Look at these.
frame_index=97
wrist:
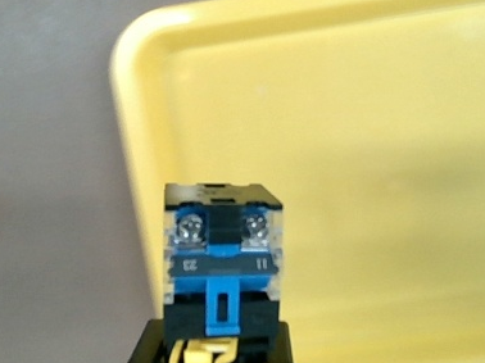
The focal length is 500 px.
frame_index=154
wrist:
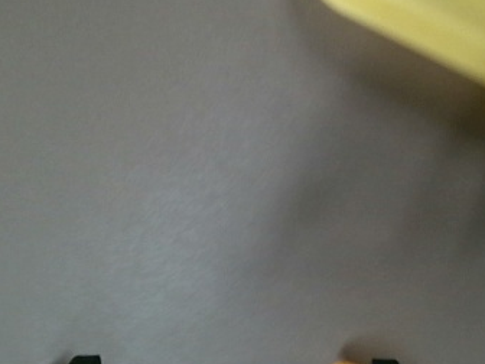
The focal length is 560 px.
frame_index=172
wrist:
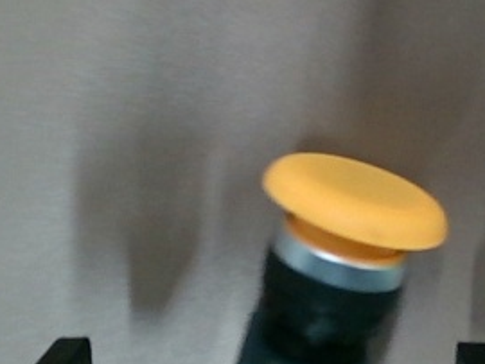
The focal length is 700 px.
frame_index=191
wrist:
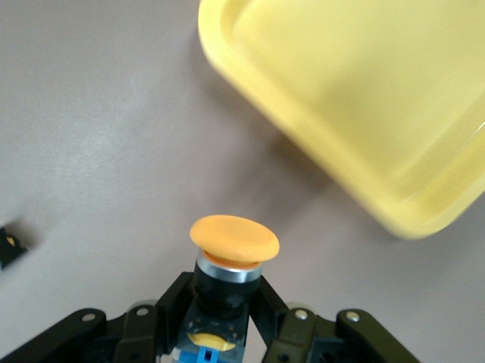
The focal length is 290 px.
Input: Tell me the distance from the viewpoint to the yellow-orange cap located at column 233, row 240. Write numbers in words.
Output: twelve centimetres
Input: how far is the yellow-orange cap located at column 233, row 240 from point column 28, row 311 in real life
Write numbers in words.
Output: twenty-six centimetres
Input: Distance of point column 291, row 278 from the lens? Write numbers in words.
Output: twenty-eight centimetres
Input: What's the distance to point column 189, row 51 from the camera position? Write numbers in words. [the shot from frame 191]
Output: twenty-two centimetres
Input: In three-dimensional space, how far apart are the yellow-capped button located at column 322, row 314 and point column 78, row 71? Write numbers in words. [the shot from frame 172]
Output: eight centimetres
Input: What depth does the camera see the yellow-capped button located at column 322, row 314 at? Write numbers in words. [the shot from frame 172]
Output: fourteen centimetres
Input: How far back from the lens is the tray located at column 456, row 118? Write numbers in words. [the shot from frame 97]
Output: thirty-two centimetres
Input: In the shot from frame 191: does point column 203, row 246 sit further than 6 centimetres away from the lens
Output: yep
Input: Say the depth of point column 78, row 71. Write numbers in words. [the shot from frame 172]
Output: seventeen centimetres
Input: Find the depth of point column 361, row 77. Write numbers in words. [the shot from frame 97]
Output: thirty-two centimetres
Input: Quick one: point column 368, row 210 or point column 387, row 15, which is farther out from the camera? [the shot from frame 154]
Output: point column 368, row 210
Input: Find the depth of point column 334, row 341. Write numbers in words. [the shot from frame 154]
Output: twenty-five centimetres
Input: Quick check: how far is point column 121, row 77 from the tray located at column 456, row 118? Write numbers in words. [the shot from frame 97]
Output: twenty-one centimetres
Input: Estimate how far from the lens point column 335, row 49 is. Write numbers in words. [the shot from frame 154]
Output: twenty-four centimetres
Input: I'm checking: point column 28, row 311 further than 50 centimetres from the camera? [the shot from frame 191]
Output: nope
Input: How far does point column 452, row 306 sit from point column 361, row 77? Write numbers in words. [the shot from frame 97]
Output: seventeen centimetres
